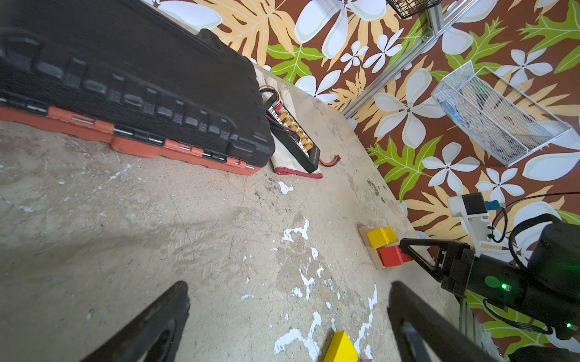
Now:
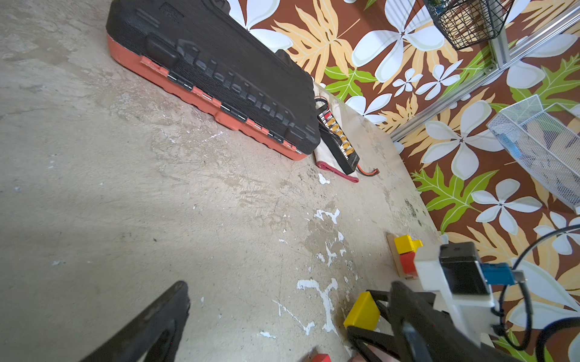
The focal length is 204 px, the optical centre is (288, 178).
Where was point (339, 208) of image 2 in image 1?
[308, 217]
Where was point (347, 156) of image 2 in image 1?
[307, 152]
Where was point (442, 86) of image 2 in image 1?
[387, 57]
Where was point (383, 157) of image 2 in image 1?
[341, 138]
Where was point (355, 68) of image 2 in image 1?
[300, 44]
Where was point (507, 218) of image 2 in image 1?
[453, 179]
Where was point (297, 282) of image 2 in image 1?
[274, 344]
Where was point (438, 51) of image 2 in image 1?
[381, 20]
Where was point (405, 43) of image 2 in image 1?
[349, 13]
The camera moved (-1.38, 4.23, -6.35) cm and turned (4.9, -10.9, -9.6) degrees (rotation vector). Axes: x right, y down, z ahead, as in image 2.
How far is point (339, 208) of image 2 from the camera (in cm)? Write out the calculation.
Same point in image 1: (308, 217)
Lens distortion: small
Without the rotation = (308, 217) rotated by (-4.9, 10.9, 9.6) degrees = (340, 243)
Parallax in y = 243 - 208 = 35 px
Pixels from centre = 243 - 178 = 65 px
Depth = (focal length * move down - pixels from centre * move ahead) / parallax = (204 * 4.23 - 65 * (-6.35)) / 35 = (862.92 - (-412.75)) / 35 = 1275.67 / 35 = 36.4 cm
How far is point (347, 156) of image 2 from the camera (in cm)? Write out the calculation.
Same point in image 1: (307, 152)
Lens distortion: small
Without the rotation = (307, 152) rotated by (-4.9, 10.9, 9.6) degrees = (350, 176)
Parallax in y = 176 - 156 = 20 px
Pixels from centre = 176 - 178 = -2 px
Depth = (focal length * move down - pixels from centre * move ahead) / parallax = (204 * 4.23 - (-2) * (-6.35)) / 20 = (862.92 - 12.7) / 20 = 850.22 / 20 = 42.5 cm
